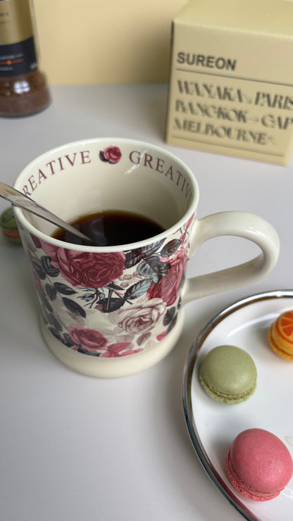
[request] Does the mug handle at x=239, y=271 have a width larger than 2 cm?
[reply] Yes
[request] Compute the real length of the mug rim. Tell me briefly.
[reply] Best guess, 8.3 cm.
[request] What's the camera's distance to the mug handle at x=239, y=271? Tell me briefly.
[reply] The depth is 35.2 cm.
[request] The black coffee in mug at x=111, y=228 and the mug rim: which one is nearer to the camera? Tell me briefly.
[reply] That's the mug rim.
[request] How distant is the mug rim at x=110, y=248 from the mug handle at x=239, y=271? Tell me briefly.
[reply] Close to 8.4 cm.
